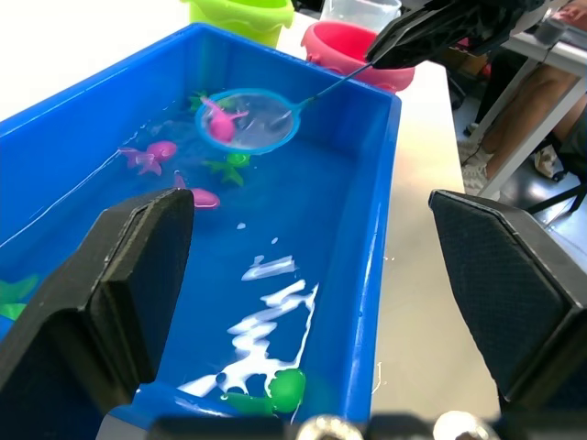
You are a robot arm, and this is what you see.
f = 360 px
I need to know: is pixel x=361, y=277 over 5 inches from the camera?
A. No B. Yes
B. Yes
I need to know: is pixel x=71, y=200 over 6 inches from the camera?
A. No B. Yes
B. Yes
I need to know: is pixel x=331, y=203 over 5.7 inches from the camera?
A. Yes B. No
A. Yes
I need to know: is pixel x=468, y=215 over 7 inches from the camera?
A. No B. Yes
A. No
I need to know: is pixel x=202, y=379 over 4 inches from the camera?
A. Yes B. No
A. Yes
I need to know: is pixel x=330, y=252 over 20 inches from the camera?
A. No B. Yes
A. No
